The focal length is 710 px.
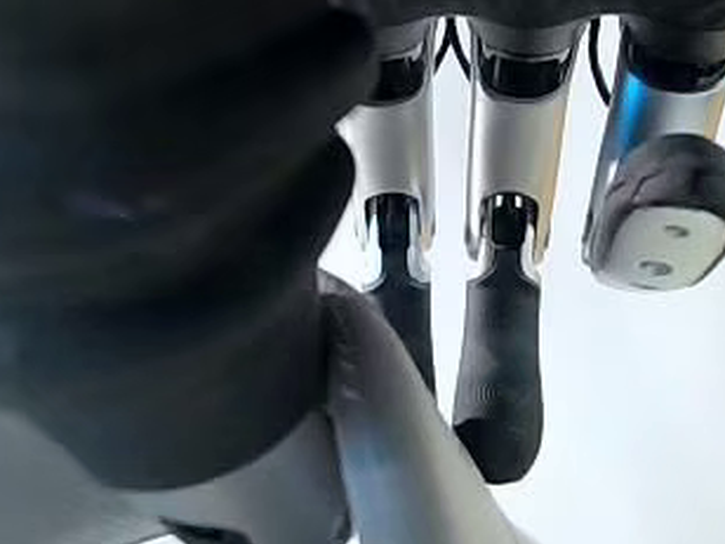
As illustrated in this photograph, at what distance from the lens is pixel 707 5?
0.08 metres

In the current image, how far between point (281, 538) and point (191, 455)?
0.02 metres

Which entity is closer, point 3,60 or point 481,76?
point 3,60

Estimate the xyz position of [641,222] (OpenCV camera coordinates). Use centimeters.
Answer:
(4.7, -0.8, 11.5)

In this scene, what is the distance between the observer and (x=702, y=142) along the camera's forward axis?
0.374 feet

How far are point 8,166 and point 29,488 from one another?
52 mm

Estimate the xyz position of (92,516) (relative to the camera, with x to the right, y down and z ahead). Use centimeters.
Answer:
(-3.0, 2.8, 8.5)

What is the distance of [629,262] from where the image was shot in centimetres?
12.5

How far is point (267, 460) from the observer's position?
0.07 meters

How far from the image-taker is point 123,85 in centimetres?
4.5

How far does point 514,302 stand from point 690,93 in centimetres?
4.9

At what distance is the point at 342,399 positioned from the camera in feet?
0.25

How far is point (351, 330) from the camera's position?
0.268 feet

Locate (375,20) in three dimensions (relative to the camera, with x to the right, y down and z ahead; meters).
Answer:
(0.001, -0.024, 0.069)

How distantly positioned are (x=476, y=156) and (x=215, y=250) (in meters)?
0.09

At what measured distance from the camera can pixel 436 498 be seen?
0.220ft

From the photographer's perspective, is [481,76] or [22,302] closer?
[22,302]

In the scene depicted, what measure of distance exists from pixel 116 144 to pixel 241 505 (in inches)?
1.55

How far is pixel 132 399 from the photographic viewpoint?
0.194 ft
